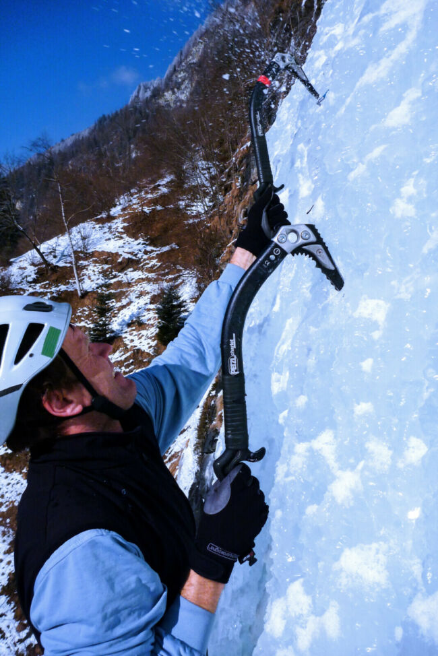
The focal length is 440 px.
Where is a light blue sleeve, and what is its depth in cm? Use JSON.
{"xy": [186, 362], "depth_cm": 104.0}
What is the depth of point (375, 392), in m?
0.959
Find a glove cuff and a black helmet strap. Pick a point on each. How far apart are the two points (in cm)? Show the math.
Glove cuff: pixel (212, 566), depth ≈ 66.0 cm
Black helmet strap: pixel (95, 397), depth ≈ 80.4 cm
Gap across the image ≈ 31.7 cm
Depth gap = 80.4 − 66.0 = 14.4 cm
Total distance = √(gap across the image² + depth gap²) = √(31.7² + 14.4²) = 34.8 cm
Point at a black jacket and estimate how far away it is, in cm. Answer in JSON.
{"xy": [104, 503], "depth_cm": 65.4}
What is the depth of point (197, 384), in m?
1.055
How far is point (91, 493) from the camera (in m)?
0.656
